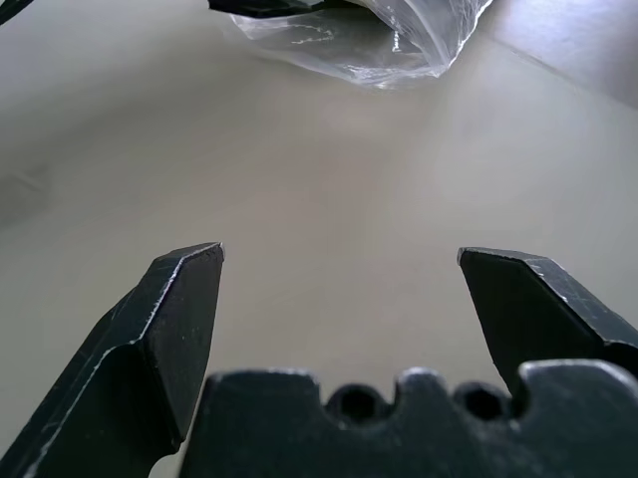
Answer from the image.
The depth of the surface at (349, 38) is 0.301 m.
Looking at the surface at (316, 96) and the surface at (241, 38), the one further back is the surface at (241, 38).
The distance between the lens and the surface at (21, 189) is 0.225 m.
The depth of the surface at (512, 353) is 0.081 m.
The estimated depth of the surface at (202, 349) from the camera is 0.083 m.
In this image, the depth of the surface at (100, 335) is roughly 0.059 m.
